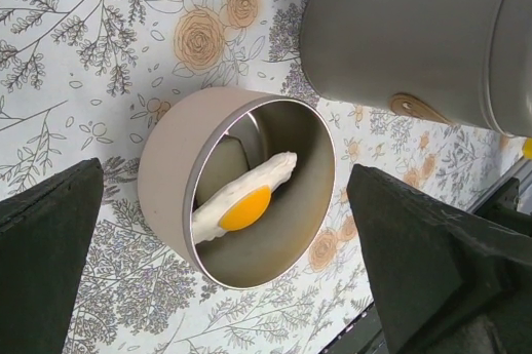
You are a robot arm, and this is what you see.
**Question:** Does a forward move of 0.073 m leave the gripper's fingertips short of the canister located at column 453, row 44? (yes/no)
**Answer:** Yes.

**Question:** Should the gripper move right or left so that it ends up farther from the canister?
**Answer:** Left.

**Question:** Would the egg be close enough for the gripper if its fingertips can move just 0.2 m? (yes/no)
**Answer:** Yes.

